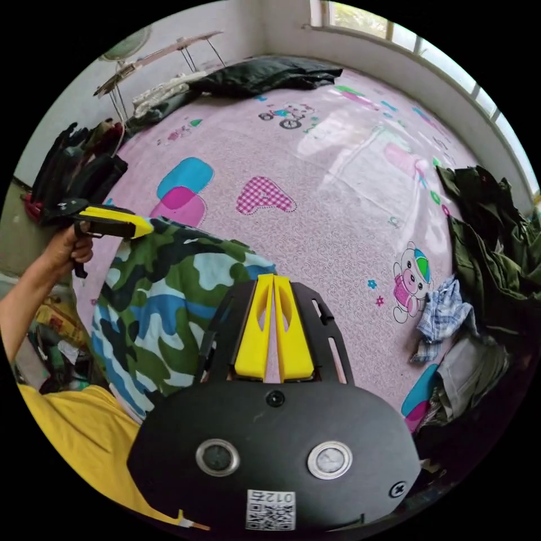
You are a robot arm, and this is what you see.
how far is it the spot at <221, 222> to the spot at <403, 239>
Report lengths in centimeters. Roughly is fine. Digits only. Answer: 31
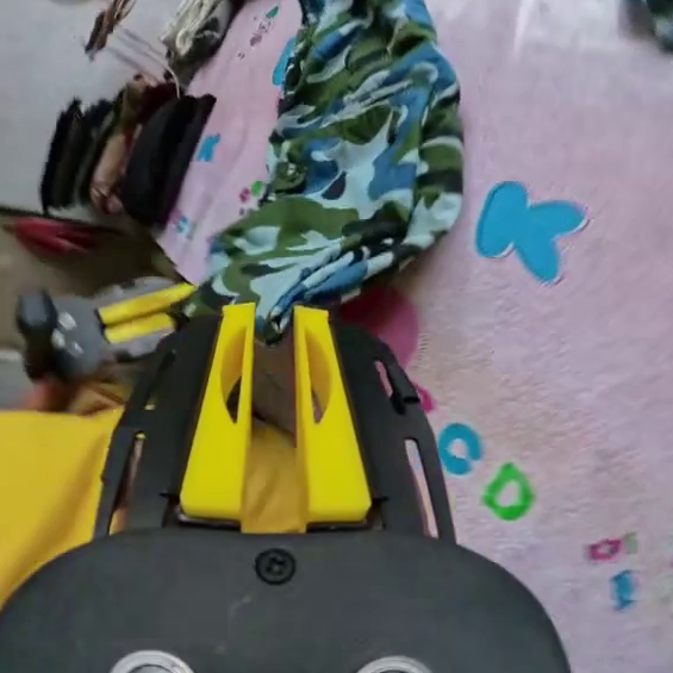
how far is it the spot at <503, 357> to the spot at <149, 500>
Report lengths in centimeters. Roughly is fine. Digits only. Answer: 27
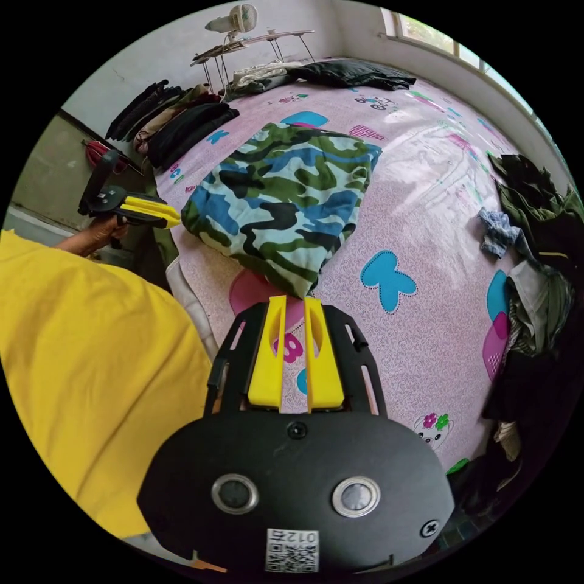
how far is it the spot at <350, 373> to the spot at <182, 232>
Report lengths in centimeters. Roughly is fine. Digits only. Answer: 42
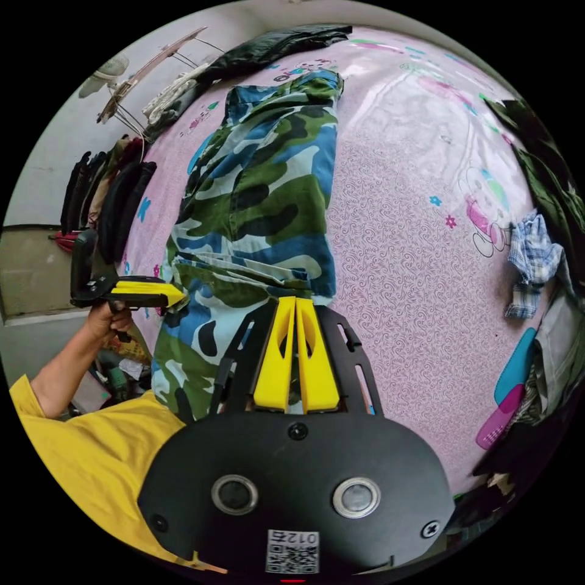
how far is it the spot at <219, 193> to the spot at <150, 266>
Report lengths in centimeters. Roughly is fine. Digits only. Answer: 28
